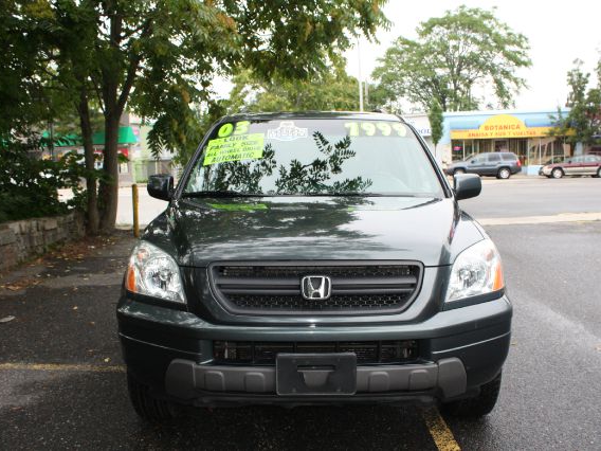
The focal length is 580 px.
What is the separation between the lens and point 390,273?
8.45 feet

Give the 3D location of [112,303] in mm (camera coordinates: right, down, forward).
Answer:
(-1881, 779, 5863)

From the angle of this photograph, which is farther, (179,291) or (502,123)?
(502,123)

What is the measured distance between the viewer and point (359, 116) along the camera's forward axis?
419 cm

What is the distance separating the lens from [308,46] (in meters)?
9.11

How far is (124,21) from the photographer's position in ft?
29.1

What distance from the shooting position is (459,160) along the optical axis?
42390mm

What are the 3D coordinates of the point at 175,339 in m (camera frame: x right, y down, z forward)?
(-0.54, 0.49, 2.53)

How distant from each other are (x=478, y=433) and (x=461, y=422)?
0.49 ft

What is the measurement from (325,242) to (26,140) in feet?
25.6

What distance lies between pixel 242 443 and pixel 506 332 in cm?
141

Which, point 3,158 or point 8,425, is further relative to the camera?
point 3,158

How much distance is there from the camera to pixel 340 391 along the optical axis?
2395 mm

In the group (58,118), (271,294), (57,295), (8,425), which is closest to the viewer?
(271,294)

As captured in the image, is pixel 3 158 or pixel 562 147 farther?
pixel 562 147

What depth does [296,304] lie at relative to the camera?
254cm

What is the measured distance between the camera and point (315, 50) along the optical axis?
9.33 metres

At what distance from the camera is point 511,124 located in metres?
41.3

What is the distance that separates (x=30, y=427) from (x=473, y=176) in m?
3.07

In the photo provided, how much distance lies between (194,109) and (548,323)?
6660 mm

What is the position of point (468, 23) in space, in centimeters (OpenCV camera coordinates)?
(1467, -1762, 5042)

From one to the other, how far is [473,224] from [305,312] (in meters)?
1.16

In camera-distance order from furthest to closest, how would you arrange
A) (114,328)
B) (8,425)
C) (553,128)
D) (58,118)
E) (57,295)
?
(553,128)
(58,118)
(57,295)
(114,328)
(8,425)
